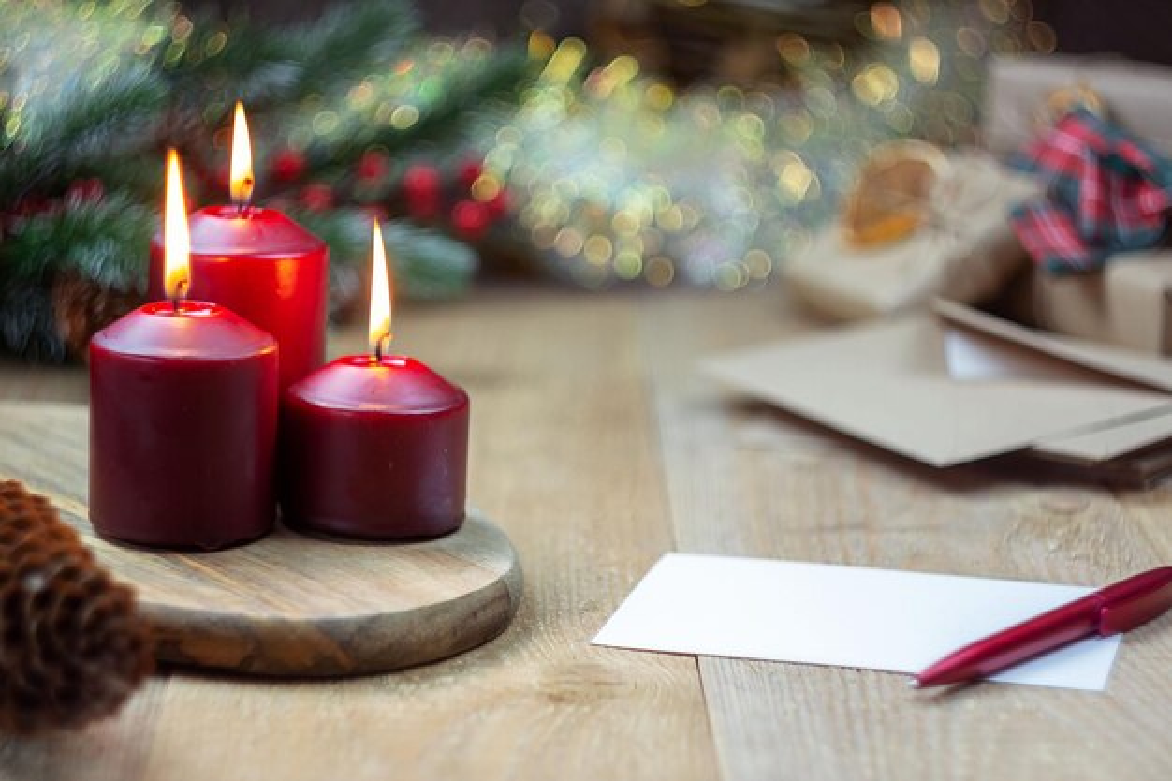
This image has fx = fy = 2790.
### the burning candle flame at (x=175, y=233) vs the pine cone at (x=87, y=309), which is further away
the pine cone

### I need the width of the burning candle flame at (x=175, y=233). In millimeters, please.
8 millimeters

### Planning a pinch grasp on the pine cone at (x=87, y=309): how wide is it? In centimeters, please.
3.8 centimeters

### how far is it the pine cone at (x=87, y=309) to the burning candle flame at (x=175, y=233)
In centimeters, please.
31.9 centimeters

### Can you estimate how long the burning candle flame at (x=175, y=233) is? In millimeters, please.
50 millimeters

